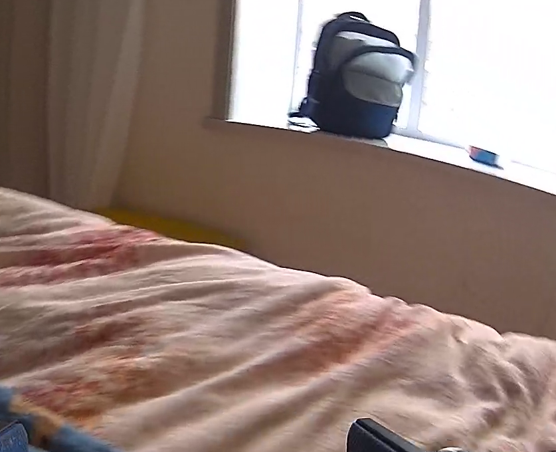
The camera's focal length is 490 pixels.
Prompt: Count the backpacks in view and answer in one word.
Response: One

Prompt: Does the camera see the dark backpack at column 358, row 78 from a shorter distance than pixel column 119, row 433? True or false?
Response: false

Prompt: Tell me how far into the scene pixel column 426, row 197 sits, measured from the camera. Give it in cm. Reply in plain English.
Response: Relative to the camera, pixel column 426, row 197 sits at a depth of 152.4 cm.

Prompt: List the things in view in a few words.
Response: Backpack, small blue object, windowsill, window, curtain, bed cover

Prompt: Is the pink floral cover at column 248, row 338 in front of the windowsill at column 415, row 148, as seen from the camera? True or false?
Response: true

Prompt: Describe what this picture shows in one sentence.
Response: A bed with a rumpled pinkish cover lies in front of a bright window, where a dark and grey backpack stands on the sill.

